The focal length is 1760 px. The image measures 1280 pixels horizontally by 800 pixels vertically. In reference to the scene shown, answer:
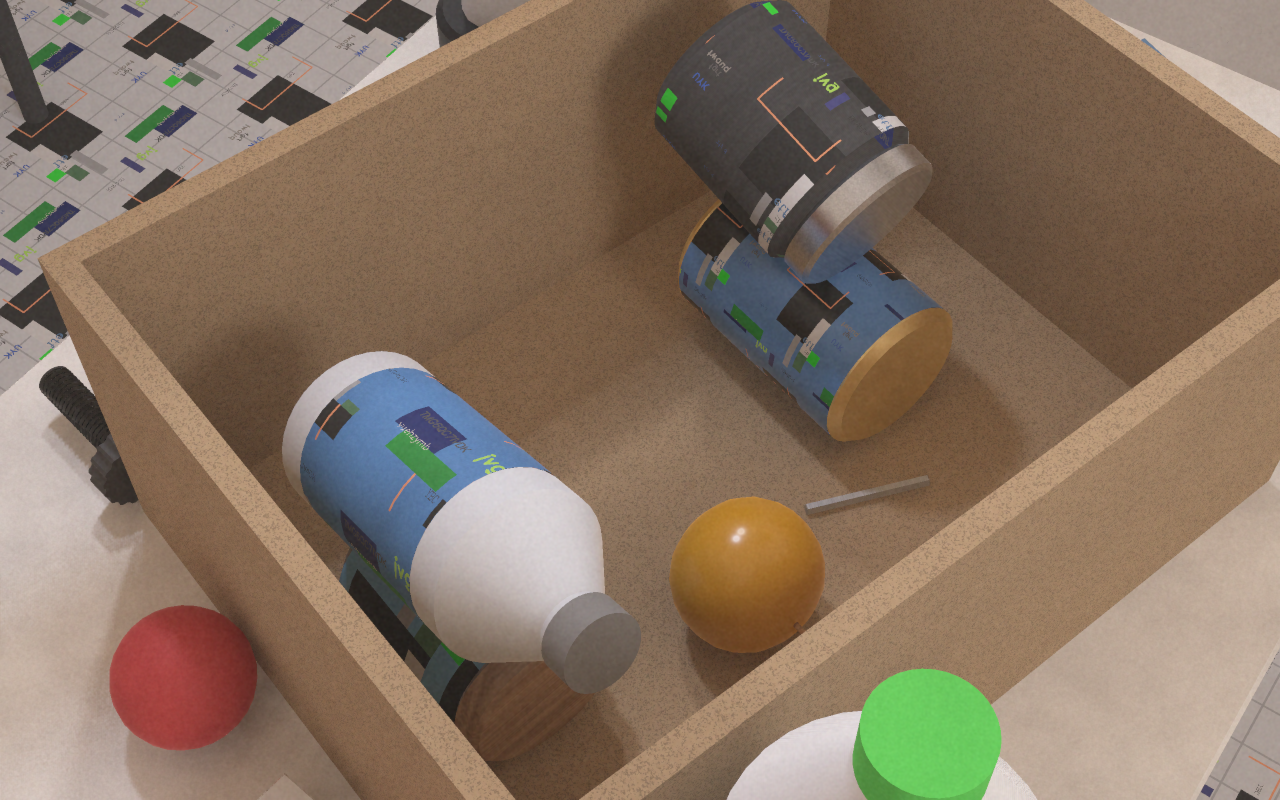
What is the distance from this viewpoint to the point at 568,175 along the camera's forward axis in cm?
79.7

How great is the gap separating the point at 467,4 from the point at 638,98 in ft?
0.512

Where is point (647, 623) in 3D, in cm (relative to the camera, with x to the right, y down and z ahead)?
(0.3, 9.4, 73.8)

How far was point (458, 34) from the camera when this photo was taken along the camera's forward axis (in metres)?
0.907

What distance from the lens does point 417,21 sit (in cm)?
211.3

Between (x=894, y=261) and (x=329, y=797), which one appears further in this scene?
(x=894, y=261)

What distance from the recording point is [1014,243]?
826mm

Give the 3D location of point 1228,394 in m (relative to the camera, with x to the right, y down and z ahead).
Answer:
(0.216, -0.002, 0.645)

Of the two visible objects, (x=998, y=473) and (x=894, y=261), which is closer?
(x=998, y=473)

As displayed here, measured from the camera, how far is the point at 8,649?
734mm

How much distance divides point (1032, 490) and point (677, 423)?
9.79 inches

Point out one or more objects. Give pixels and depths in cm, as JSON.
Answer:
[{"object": "can", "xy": [820, 331], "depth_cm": 74.8}, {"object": "ball", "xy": [183, 677], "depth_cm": 66.8}]

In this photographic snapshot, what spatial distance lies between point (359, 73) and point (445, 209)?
53.58 inches

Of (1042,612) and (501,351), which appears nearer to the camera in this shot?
(1042,612)

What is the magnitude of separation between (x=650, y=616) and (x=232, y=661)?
0.568ft

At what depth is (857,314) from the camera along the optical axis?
2.440 feet

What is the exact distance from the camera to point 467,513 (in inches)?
22.59

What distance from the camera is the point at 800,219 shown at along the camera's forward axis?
704 millimetres
